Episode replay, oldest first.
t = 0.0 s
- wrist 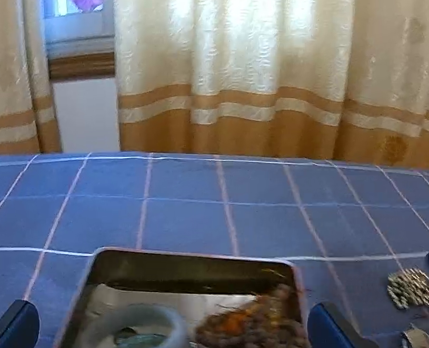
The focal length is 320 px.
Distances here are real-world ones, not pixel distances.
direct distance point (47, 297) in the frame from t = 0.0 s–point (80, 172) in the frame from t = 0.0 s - 19.8 centimeters
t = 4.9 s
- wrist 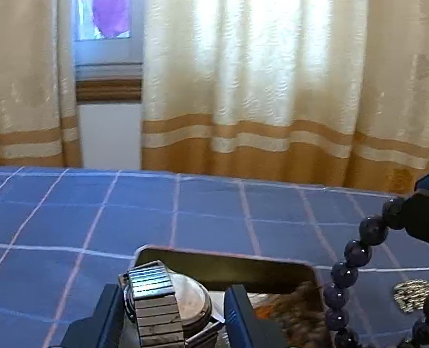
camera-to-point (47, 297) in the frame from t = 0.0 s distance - 21.9 centimeters
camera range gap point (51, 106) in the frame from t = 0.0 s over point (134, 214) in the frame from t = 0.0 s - 39.4 centimeters
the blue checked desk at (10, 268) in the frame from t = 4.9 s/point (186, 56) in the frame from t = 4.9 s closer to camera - the blue checked desk at (10, 268) in the frame from t = 4.9 s
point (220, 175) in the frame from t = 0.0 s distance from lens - 40.3 centimeters
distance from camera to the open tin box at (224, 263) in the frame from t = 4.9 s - 25.5 centimeters
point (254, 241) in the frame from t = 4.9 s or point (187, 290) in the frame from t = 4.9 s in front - point (187, 290) in the frame from t = 4.9 s
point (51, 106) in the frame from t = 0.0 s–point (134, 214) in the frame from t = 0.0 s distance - 55.1 centimeters
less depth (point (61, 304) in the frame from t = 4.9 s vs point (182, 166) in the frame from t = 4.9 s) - point (61, 304) in the frame from t = 4.9 s
